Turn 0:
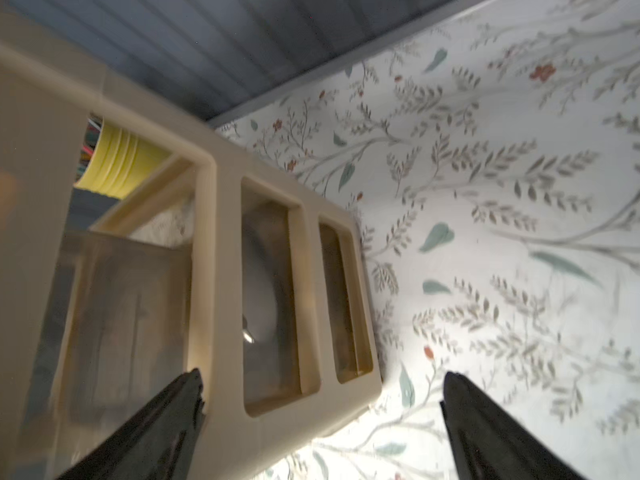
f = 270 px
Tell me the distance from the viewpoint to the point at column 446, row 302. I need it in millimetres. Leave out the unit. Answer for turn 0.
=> 213
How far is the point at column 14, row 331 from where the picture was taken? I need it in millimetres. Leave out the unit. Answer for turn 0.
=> 85
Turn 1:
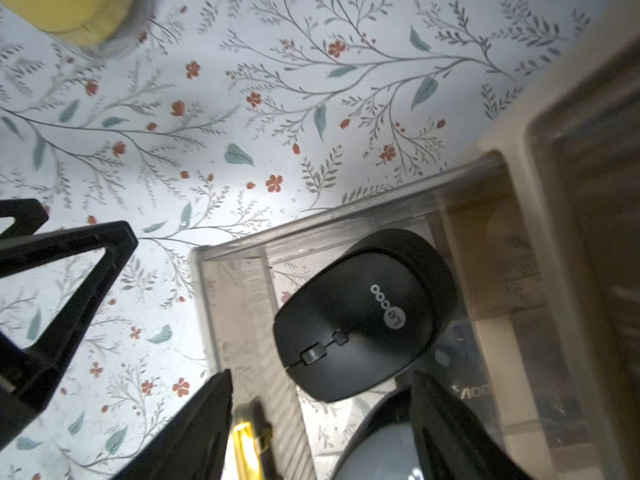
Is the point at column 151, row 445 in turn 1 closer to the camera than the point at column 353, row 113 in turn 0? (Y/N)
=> Y
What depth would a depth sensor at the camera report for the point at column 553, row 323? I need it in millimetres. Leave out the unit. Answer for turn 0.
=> 173
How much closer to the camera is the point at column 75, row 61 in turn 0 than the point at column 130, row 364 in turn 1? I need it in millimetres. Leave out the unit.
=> 161
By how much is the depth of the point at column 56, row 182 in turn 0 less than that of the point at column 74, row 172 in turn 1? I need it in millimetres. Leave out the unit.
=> 186
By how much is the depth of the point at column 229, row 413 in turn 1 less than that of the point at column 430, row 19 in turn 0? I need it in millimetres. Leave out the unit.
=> 182
